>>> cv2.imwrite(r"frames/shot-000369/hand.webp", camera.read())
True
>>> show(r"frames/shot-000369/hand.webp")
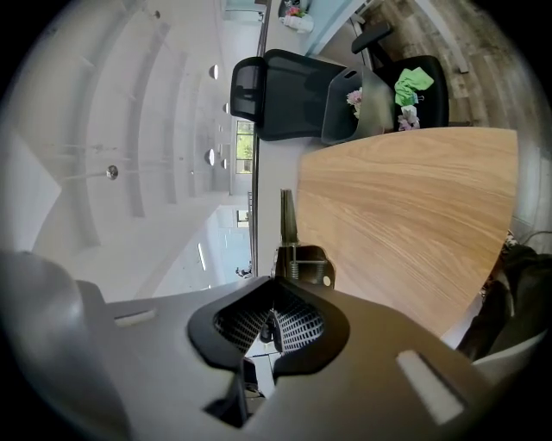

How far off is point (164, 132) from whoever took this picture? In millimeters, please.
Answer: Looks like 2906 mm.
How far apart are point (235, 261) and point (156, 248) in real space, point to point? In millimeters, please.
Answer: Somewhere around 5071 mm.
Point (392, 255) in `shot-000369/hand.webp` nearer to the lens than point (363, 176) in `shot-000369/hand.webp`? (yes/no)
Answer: yes
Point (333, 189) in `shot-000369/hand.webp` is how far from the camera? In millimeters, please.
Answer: Maybe 448 mm.
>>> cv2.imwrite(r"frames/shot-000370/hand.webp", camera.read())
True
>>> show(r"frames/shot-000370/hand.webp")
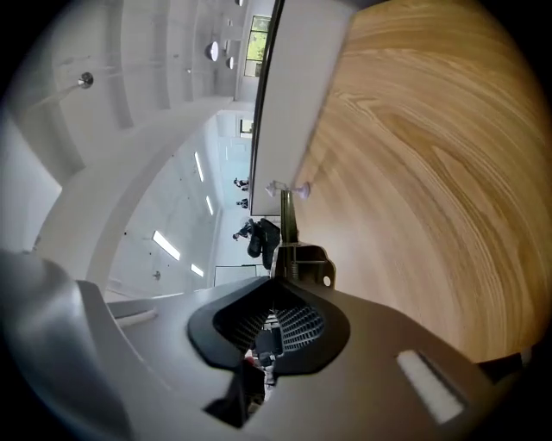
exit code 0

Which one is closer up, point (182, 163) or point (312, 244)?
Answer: Point (312, 244), by the look of it.
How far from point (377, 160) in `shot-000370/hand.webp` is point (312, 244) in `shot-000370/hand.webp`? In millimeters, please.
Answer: roughly 388 mm
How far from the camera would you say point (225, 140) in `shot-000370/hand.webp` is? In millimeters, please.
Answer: 4833 mm, roughly.
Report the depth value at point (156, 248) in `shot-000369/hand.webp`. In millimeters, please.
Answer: 1583 mm from the camera.
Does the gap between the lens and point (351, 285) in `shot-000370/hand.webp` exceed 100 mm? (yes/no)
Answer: yes
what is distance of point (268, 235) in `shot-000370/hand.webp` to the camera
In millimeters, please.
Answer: About 1216 mm.
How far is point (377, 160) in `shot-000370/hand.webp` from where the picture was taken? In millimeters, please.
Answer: I'd estimate 238 mm.
